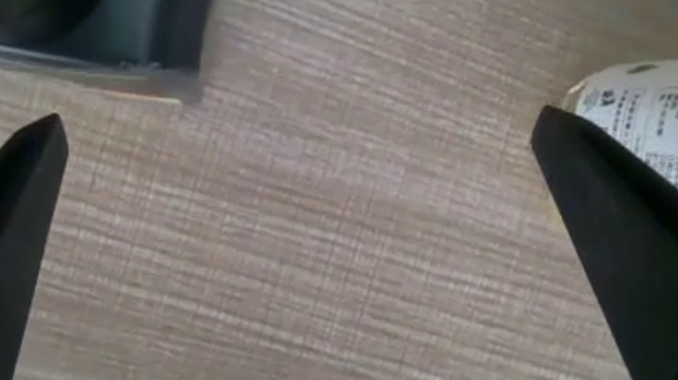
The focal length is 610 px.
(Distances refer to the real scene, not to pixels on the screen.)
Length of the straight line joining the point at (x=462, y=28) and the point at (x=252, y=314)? 12.3 cm
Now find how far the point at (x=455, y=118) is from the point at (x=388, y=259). 5.4 cm
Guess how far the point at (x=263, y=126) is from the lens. 20.2 cm
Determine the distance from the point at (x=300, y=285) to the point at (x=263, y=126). 5.6 cm
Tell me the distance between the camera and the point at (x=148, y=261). 19.7 cm
